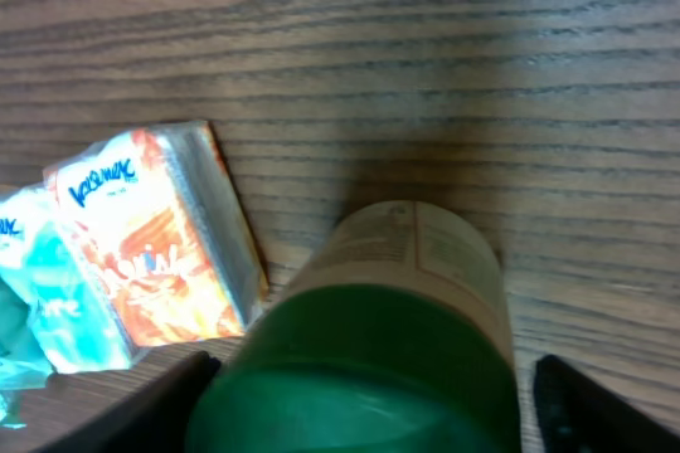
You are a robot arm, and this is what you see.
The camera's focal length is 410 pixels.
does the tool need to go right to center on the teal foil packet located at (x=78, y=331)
No.
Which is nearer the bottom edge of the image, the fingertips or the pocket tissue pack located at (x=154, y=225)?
The fingertips.
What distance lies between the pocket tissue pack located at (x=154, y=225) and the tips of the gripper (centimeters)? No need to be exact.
Approximately 9 cm.
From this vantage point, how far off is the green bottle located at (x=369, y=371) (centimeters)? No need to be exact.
Approximately 6 cm.
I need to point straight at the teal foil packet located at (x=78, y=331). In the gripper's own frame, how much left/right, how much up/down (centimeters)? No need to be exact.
Left: 12 cm and down: 3 cm.
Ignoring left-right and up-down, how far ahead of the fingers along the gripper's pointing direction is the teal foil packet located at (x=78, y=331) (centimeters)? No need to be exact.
Approximately 5 cm.
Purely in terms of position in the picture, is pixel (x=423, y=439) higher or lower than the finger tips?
Lower.
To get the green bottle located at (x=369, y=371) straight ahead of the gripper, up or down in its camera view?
Up.
